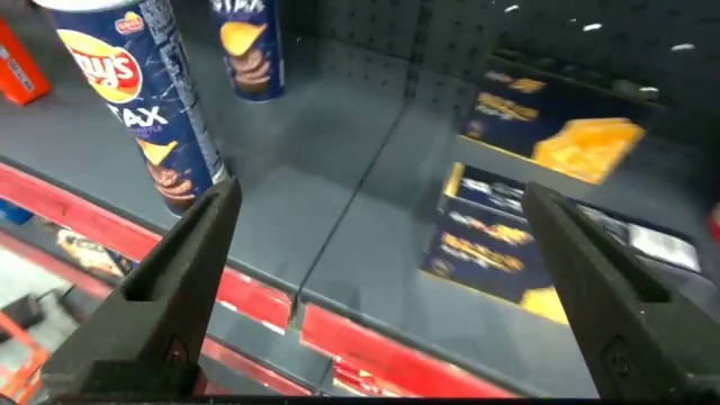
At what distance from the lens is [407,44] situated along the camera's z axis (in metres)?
0.447

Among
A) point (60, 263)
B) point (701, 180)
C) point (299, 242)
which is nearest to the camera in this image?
point (299, 242)

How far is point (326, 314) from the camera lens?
316 mm

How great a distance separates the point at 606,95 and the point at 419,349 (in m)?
0.317

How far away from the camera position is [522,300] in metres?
0.315

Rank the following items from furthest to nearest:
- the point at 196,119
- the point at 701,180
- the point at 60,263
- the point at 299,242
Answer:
the point at 60,263
the point at 701,180
the point at 299,242
the point at 196,119

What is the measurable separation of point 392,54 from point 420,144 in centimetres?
12.1

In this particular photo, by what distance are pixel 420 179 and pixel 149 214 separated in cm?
28.1

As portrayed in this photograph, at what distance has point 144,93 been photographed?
0.798 ft

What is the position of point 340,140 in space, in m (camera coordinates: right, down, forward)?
(-0.021, -0.073, 0.441)

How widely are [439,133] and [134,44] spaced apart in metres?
0.339

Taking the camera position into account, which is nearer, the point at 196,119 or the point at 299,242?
the point at 196,119

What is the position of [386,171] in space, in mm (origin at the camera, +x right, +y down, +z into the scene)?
(32, -33, 415)

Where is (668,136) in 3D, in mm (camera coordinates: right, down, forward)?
(361, -75, 426)

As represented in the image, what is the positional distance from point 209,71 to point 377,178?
0.924 feet

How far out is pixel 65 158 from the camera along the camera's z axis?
0.399 metres

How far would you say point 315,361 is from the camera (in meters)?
0.688

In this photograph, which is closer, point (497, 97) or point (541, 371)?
point (541, 371)

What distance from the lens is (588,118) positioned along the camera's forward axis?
15.61 inches

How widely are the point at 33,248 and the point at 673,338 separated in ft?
3.494

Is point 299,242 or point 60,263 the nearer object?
point 299,242

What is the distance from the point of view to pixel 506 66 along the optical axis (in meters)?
0.391

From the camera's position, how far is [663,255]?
236 mm
